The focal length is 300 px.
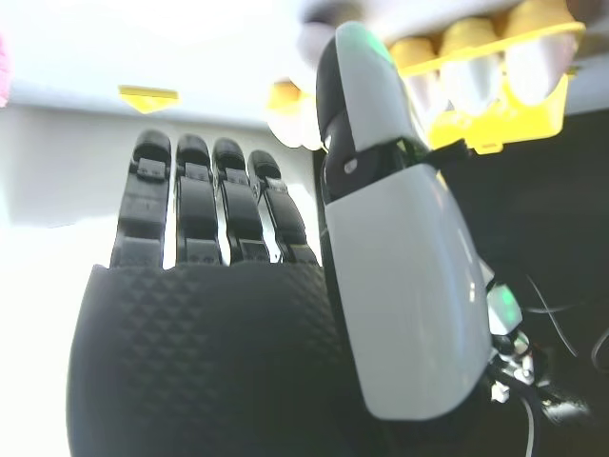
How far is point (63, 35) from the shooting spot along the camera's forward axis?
0.601 ft

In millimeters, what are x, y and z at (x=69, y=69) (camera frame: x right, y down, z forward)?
(-188, -133, 228)

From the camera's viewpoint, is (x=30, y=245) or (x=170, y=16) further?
(x=30, y=245)

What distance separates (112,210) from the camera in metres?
0.355

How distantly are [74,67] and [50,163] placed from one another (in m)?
0.141

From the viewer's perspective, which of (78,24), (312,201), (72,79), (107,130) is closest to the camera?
(78,24)

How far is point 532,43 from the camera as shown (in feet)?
0.588

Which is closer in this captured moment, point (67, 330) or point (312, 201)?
point (67, 330)

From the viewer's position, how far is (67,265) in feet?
1.051

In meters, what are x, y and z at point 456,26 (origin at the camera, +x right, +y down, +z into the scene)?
(0.102, -0.145, 0.200)

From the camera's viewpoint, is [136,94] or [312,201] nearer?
[136,94]

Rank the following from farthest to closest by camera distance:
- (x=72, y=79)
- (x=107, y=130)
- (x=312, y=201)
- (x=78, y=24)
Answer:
(x=312, y=201), (x=107, y=130), (x=72, y=79), (x=78, y=24)

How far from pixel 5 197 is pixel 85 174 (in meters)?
0.076

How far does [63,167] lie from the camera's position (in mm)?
322

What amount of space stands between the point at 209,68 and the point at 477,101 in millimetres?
217

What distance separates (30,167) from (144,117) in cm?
14.0

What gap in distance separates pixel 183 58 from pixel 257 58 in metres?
0.058

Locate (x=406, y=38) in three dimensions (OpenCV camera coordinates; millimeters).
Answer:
(74, -148, 220)

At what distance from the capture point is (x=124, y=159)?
1.205ft

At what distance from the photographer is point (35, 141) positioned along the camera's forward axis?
304 millimetres

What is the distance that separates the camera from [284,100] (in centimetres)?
29.8

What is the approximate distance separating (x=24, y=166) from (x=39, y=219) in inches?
2.22

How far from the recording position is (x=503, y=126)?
1.046 feet
